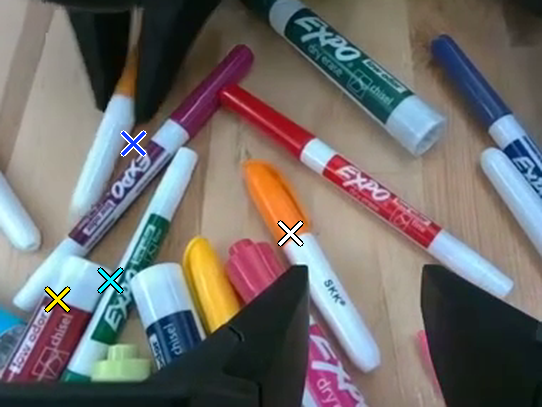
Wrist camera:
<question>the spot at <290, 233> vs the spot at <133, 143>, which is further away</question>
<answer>The spot at <133, 143>.</answer>
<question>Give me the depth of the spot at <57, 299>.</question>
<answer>About 17 cm.</answer>
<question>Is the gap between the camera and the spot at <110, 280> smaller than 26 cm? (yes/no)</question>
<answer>Yes.</answer>
